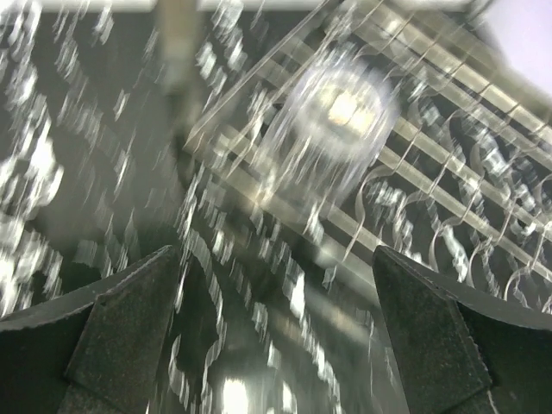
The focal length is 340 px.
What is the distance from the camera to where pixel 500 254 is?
1.178 ft

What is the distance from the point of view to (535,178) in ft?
1.34

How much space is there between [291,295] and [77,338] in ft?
0.76

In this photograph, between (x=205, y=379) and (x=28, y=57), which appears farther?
(x=28, y=57)

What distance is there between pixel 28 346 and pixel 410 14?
43.4 cm

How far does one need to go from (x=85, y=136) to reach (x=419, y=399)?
1.044ft

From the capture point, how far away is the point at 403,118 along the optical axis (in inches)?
15.41

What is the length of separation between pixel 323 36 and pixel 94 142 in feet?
0.94

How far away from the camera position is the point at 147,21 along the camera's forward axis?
1.168 ft

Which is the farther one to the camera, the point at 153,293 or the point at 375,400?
the point at 375,400

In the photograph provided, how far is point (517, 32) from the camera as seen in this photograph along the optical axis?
502mm

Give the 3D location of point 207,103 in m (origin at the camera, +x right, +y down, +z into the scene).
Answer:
(-0.072, -0.107, 0.339)

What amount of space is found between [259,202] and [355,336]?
0.485ft

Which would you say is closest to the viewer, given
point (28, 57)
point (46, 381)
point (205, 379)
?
point (46, 381)

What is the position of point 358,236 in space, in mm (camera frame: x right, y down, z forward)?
(76, 25, 328)

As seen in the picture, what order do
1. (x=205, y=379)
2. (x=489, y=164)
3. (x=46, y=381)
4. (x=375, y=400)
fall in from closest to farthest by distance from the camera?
(x=46, y=381)
(x=205, y=379)
(x=375, y=400)
(x=489, y=164)

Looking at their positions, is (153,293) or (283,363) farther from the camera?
(283,363)

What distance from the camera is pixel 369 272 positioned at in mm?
318

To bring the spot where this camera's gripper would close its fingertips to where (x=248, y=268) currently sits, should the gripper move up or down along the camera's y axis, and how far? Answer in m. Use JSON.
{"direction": "down", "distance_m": 0.031}

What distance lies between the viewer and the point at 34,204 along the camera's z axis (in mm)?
271

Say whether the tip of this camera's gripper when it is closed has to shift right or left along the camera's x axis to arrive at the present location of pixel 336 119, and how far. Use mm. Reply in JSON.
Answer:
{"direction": "right", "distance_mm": 35}

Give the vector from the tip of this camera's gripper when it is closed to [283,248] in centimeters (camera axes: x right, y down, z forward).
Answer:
(0.5, 1.5, 15.7)

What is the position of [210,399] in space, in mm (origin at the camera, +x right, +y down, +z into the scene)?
(-53, 143, 254)

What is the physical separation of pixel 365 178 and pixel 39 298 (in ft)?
1.00

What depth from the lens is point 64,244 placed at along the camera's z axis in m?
0.27

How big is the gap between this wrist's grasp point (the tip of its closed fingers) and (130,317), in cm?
6.6

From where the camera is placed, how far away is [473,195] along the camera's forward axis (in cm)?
37.8
